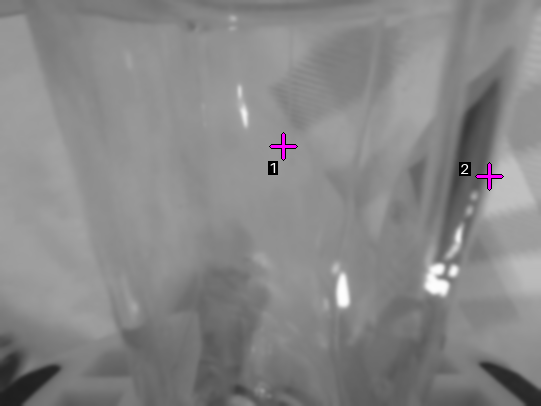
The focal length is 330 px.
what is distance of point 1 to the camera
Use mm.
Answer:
332 mm.
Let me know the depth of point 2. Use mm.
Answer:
471 mm.
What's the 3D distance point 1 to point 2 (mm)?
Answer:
333 mm.
